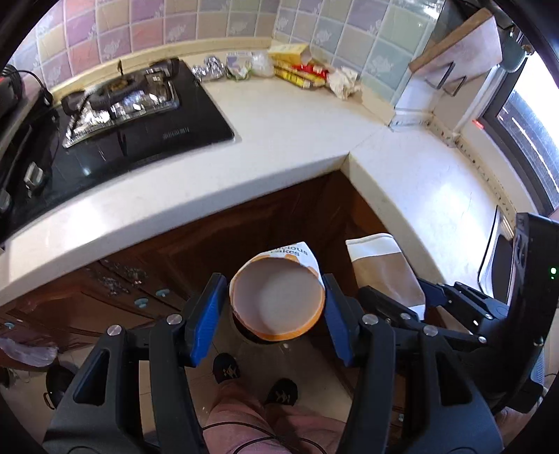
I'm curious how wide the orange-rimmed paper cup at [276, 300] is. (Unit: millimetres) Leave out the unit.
46

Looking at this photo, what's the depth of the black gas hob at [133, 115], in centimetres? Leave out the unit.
27.3

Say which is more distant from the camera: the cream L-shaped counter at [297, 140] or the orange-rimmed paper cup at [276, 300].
cream L-shaped counter

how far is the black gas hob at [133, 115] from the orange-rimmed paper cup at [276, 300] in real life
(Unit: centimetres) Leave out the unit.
36.4

